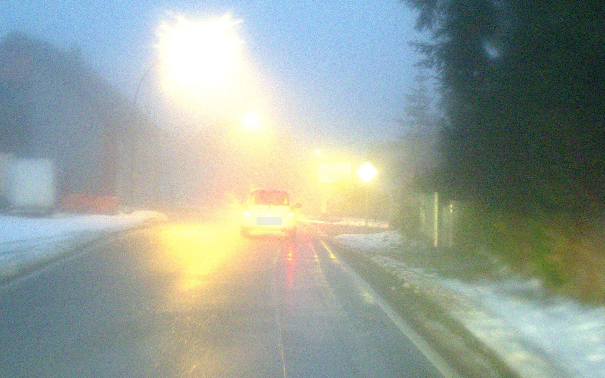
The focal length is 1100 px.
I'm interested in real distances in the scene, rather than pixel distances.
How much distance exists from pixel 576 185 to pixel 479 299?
8.62ft

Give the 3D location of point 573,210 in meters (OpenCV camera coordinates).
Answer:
(2.94, 0.23, 11.95)

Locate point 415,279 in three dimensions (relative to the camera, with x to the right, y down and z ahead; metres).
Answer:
(1.68, 1.33, 16.39)

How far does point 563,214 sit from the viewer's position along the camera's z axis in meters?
12.5

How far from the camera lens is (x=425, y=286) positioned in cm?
1503

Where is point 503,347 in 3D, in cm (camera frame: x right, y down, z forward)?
(172, 135, 943)

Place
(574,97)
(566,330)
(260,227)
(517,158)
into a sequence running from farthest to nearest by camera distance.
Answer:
(260,227) → (517,158) → (574,97) → (566,330)

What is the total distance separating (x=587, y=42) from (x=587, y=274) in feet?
7.84

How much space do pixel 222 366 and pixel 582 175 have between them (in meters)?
4.92

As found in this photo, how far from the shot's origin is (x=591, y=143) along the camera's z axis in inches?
454

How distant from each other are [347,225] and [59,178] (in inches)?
685

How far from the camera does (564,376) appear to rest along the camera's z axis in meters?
7.91

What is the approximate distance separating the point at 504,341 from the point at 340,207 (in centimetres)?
2236

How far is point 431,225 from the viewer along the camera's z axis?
86.9 ft

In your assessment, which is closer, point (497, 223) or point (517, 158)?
point (517, 158)

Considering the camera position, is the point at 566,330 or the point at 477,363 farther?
the point at 566,330

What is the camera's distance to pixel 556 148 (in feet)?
41.6

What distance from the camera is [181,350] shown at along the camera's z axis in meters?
9.37

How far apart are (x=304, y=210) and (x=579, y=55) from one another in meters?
18.5

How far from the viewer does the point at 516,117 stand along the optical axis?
15051 mm

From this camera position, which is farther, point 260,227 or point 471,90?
point 260,227

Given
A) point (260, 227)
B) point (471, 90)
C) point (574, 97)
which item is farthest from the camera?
point (260, 227)

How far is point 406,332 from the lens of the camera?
35.0 feet
